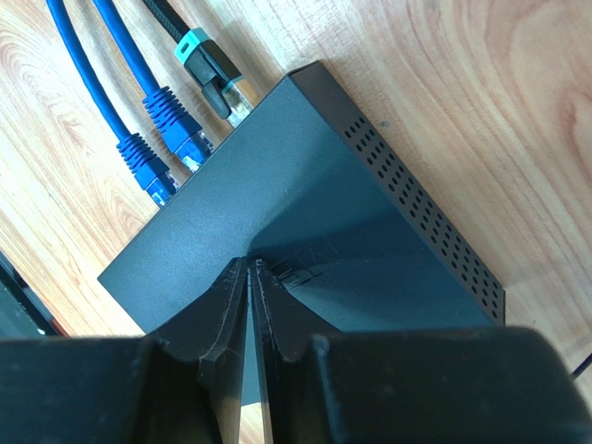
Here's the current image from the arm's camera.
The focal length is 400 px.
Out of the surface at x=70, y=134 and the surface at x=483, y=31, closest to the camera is the surface at x=483, y=31.
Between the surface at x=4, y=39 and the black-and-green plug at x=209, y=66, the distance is 13.5 cm.
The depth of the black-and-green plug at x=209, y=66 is 12.4 cm.
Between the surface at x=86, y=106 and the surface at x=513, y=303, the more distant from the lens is the surface at x=86, y=106.
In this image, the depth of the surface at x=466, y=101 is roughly 11.9 cm.
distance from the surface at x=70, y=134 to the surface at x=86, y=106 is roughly 2.3 cm
